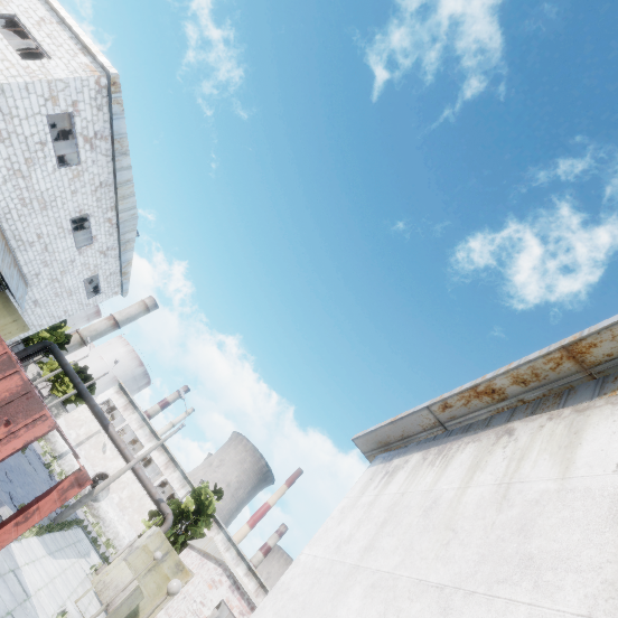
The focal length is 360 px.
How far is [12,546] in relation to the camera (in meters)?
12.9

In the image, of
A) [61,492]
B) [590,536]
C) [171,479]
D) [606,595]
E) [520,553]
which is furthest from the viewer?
[171,479]

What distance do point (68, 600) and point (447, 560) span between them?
60.6 feet

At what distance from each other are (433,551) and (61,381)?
70.9 m

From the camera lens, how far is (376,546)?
17.5 ft

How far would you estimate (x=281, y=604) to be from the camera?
592 cm

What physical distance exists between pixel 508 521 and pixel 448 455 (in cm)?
223

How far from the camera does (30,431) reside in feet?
30.4

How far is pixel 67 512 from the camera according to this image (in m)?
21.8

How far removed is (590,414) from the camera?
439 cm

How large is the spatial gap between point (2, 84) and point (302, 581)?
703 inches

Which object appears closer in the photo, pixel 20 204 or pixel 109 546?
pixel 20 204

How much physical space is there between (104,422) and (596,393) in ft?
101

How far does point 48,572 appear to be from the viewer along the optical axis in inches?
586

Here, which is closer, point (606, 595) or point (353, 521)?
point (606, 595)

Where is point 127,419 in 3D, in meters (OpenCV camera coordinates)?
(-22.99, 13.84, 45.22)

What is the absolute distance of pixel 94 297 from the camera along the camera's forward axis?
1076 inches

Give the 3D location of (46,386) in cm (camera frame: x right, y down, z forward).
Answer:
(-4364, 1283, 5920)

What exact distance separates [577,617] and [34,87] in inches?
767

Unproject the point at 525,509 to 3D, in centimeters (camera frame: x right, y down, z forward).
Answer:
(228, 212, 386)

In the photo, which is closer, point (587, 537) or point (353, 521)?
point (587, 537)

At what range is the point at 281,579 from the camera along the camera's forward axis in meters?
6.69

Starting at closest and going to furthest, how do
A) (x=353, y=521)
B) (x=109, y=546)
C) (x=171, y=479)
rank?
1. (x=353, y=521)
2. (x=109, y=546)
3. (x=171, y=479)
